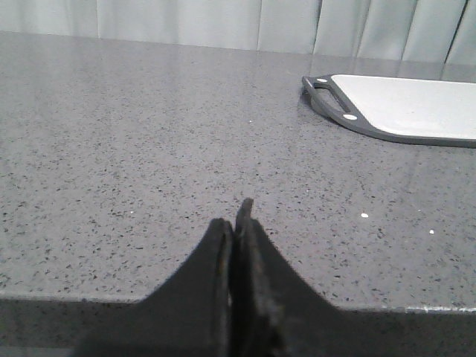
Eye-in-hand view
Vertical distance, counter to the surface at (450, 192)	0.0 inches
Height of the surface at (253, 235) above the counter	3.1 inches
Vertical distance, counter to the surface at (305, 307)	3.6 inches
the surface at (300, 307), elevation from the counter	3.6 inches
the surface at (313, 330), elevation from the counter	3.7 inches
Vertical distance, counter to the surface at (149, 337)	3.8 inches
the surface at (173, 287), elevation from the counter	3.5 inches
